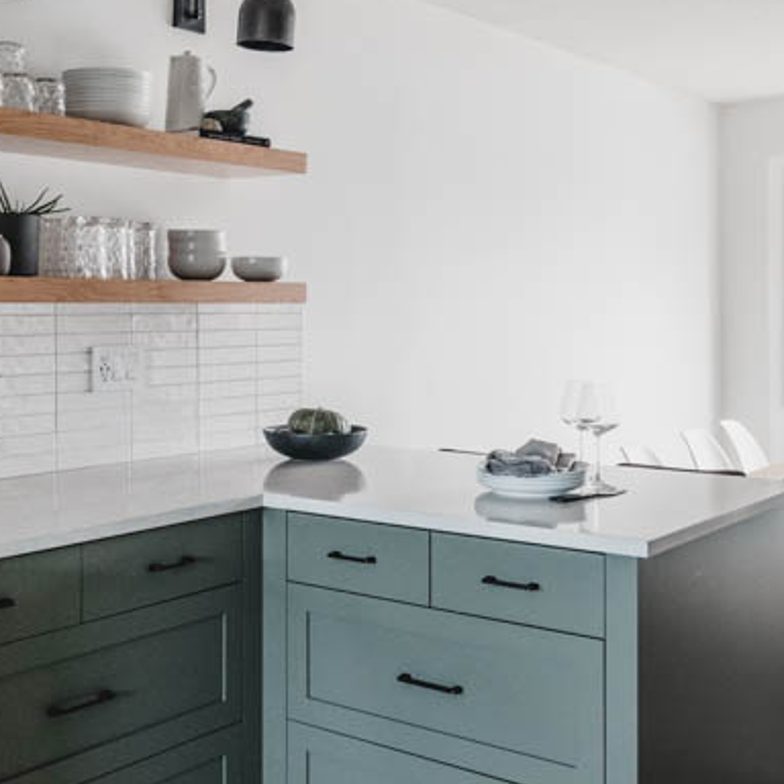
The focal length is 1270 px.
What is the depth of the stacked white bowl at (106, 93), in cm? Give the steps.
Opposite edges: (62, 93), (150, 99)
True size: about 20.1 cm
Size in pixels = sqrt((150 - 62)^2 + (99 - 93)^2) = 88 px
Distance from the camera = focal length * true size / size in pixels = 1270 * 20.1 / 88 = 290.1 cm
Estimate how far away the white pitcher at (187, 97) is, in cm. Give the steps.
Opposite edges: (193, 53), (188, 133)
True size: about 20.3 cm
Size in pixels = sqrt((193 - 188)^2 + (133 - 53)^2) = 80 px
Distance from the camera = focal length * true size / size in pixels = 1270 * 20.3 / 80 = 322.3 cm
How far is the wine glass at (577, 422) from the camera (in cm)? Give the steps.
Opposite edges: (593, 387), (581, 457)
True size: about 14.8 cm
Size in pixels = sqrt((593 - 581)^2 + (457 - 387)^2) = 71 px
Distance from the camera = focal length * true size / size in pixels = 1270 * 14.8 / 71 = 264.7 cm
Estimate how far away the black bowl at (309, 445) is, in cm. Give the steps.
Opposite edges: (265, 442), (364, 442)
True size: about 24.8 cm
Size in pixels = 364 - 265 = 99 px
Distance from the camera = focal length * true size / size in pixels = 1270 * 24.8 / 99 = 318.1 cm
